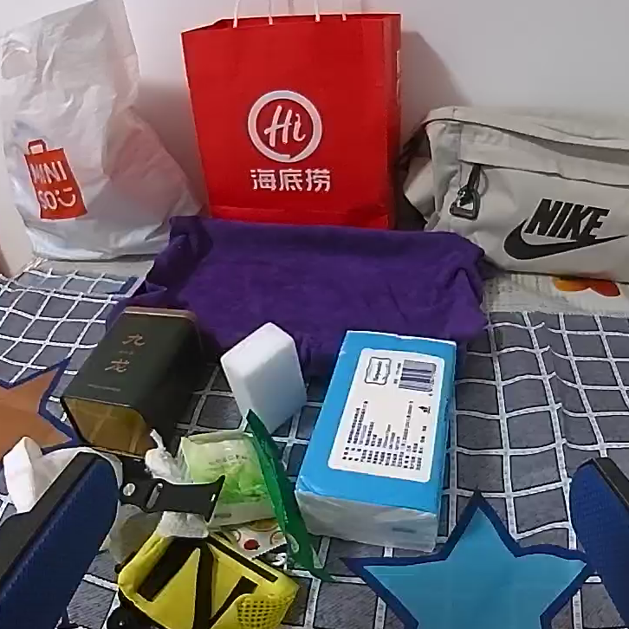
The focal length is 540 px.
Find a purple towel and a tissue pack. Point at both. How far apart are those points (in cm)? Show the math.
Purple towel: pixel (312, 281), depth ≈ 58.6 cm
Tissue pack: pixel (369, 483), depth ≈ 31.1 cm
Offset in the image plane ≈ 14.4 cm
Depth offset = 58.6 − 31.1 = 27.5 cm
Total distance = √(offset in the image plane² + depth offset²) = √(14.4² + 27.5²) = 31.0 cm
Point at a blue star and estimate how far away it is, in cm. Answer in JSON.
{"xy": [475, 605], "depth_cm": 28.7}
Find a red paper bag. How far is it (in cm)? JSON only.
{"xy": [297, 100], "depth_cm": 54.8}
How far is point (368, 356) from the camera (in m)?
0.402
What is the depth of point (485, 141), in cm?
54.8
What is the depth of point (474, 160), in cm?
55.9
